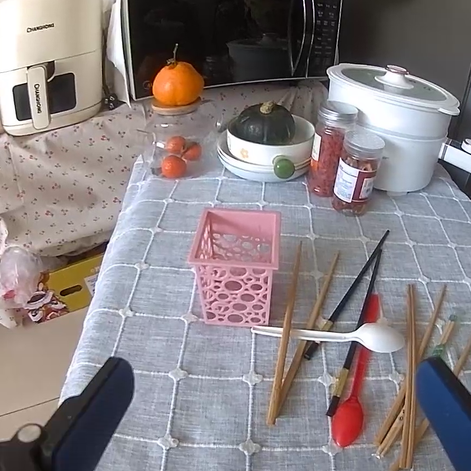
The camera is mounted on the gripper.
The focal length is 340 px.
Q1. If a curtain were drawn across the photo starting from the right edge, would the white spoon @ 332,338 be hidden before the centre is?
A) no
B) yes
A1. B) yes

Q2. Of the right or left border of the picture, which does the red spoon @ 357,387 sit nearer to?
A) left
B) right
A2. B) right

